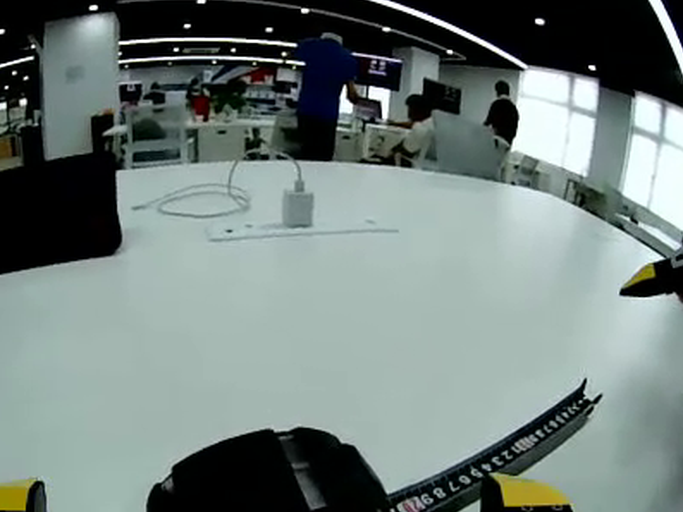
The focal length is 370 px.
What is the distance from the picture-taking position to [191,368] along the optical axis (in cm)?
23.7

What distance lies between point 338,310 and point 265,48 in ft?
22.100

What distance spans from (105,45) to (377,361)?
5.808 m

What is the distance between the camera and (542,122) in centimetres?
529.4

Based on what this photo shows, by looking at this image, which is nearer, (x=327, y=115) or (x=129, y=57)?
(x=327, y=115)

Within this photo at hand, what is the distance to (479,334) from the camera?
0.336 m

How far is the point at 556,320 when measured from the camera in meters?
0.391

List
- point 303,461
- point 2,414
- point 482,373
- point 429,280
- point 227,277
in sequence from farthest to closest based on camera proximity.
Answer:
point 429,280, point 227,277, point 482,373, point 2,414, point 303,461

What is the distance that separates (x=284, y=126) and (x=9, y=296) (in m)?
3.270

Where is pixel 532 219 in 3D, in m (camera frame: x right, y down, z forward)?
(0.532, -0.116, 0.916)

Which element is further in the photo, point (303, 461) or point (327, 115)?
point (327, 115)

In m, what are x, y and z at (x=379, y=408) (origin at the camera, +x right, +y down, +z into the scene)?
(0.028, 0.101, 0.231)

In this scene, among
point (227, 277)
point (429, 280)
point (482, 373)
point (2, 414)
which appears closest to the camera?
point (2, 414)

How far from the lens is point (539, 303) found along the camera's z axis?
16.80 inches

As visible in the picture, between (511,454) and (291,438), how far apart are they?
17.2 cm

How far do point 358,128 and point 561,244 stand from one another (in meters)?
3.423

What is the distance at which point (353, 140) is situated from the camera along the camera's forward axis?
3.806 metres

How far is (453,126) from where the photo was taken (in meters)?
1.599

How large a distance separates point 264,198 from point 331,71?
8.663 ft

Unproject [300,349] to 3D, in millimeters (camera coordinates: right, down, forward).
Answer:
(-32, 73, 277)

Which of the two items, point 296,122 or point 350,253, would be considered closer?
point 350,253

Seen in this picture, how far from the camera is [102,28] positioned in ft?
12.123

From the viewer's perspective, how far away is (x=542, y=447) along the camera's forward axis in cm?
19.9
